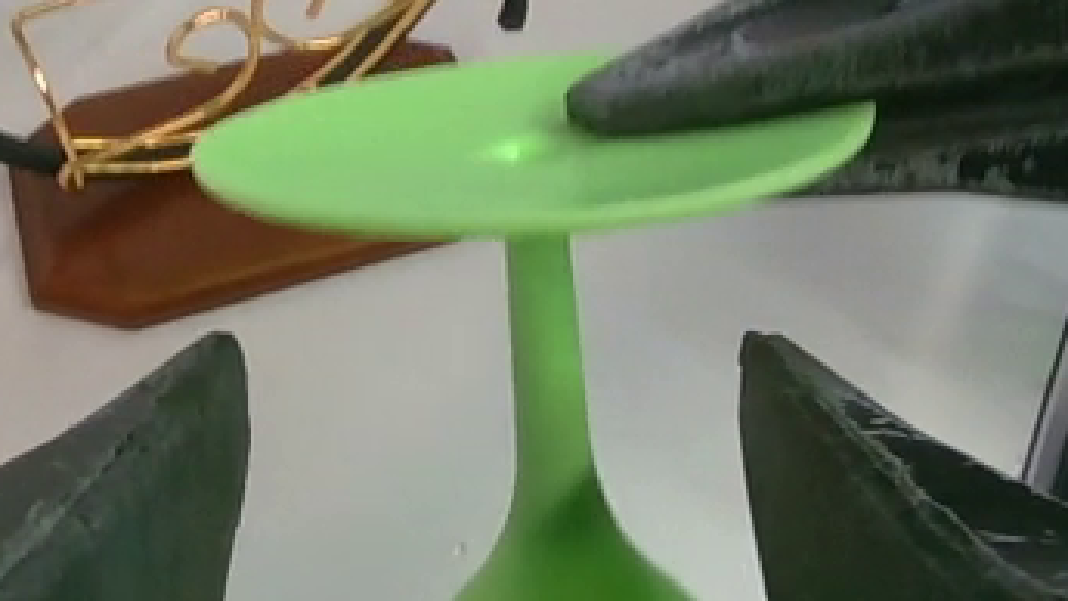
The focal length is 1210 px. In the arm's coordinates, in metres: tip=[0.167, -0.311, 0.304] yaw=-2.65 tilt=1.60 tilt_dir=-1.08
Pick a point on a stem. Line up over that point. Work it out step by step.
Stem: pixel (555, 478)
Spot straight below the gripper: (489, 369)
Gap right in the picture ≈ 0.009 m
Gap up in the picture ≈ -0.011 m
Picture right, in the arm's axes = (cos(yaw), sin(yaw)) = (cos(-2.65), sin(-2.65)) = (-0.882, -0.472)
Picture up, in the arm's axes = (-sin(yaw), cos(yaw)) = (0.472, -0.882)
Move = gap right * picture right + gap up * picture up = 0.009 * (-0.882, -0.472) + (-0.011) * (0.472, -0.882) = (-0.013, 0.005) m
Target = tip + move = (0.167, -0.311) + (-0.013, 0.005) = (0.154, -0.306) m
Distance to move = sqrt((-0.013)^2 + 0.005^2) = 0.014 m
Lined up before moving (within 0.02 m)? 0.014 < 0.02, so yes
